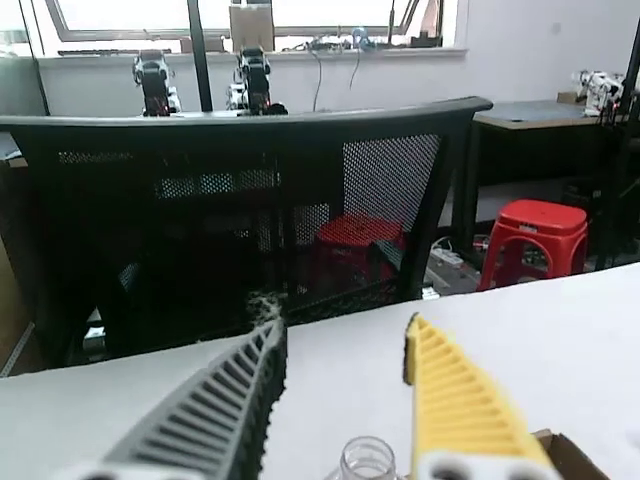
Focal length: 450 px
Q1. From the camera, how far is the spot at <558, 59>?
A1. approximately 2.155 m

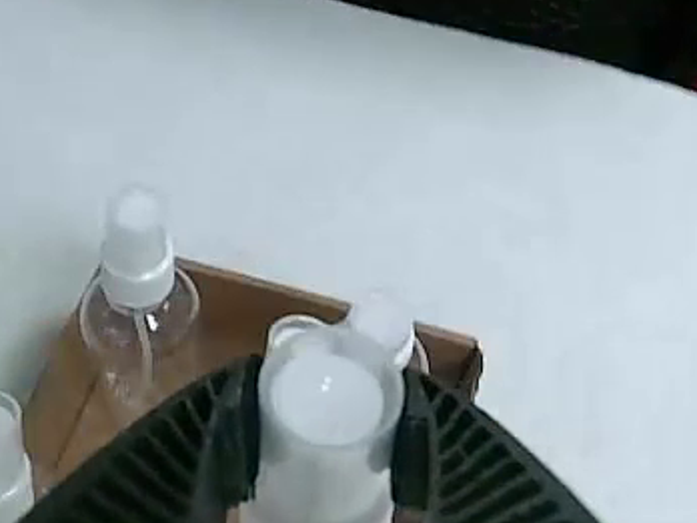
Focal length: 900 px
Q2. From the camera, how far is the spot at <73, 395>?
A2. approximately 0.378 m

